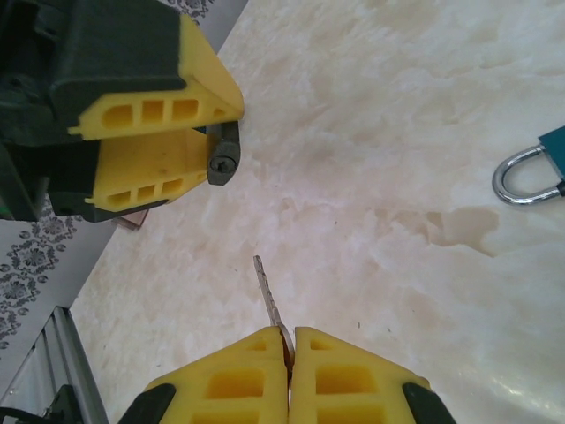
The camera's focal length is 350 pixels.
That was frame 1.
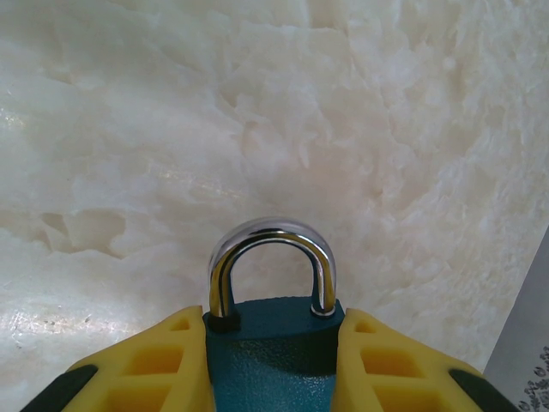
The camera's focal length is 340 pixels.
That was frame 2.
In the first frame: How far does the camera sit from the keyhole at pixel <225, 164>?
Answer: 15.2 cm.
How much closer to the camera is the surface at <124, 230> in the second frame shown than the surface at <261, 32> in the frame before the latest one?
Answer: 33.5 cm.
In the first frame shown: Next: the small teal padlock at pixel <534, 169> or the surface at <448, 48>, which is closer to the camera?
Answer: The small teal padlock at pixel <534, 169>.
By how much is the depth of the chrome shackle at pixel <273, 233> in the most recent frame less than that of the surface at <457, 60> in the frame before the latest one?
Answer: 16.9 cm.
